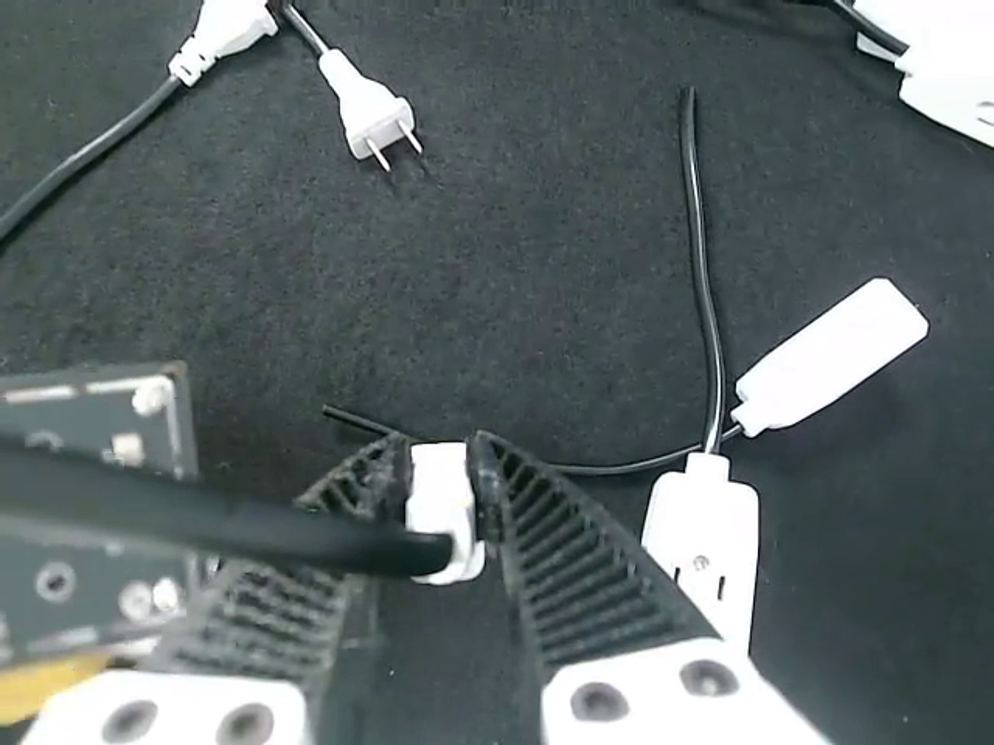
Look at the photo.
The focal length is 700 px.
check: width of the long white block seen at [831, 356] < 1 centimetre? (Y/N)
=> N
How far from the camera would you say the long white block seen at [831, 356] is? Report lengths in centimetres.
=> 19.8 centimetres
